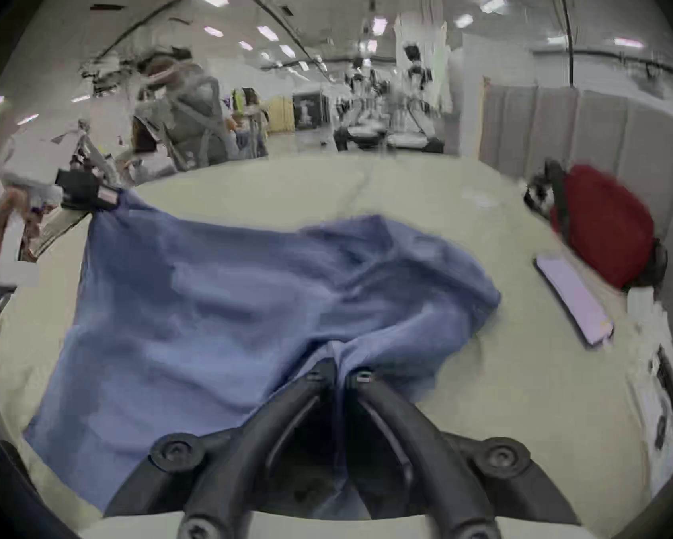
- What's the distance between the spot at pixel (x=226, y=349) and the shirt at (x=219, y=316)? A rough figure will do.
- About 0.04 m, straight-line.
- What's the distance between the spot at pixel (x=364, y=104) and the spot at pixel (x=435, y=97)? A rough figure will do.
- About 1.10 m, straight-line.
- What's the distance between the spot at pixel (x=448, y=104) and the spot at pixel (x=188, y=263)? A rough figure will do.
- About 3.56 m, straight-line.
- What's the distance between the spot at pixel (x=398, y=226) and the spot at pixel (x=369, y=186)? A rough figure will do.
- About 0.30 m, straight-line.
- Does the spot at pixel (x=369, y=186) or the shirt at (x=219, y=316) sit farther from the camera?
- The spot at pixel (x=369, y=186) sits farther back.
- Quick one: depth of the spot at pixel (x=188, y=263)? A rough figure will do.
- Depth: 0.22 m.
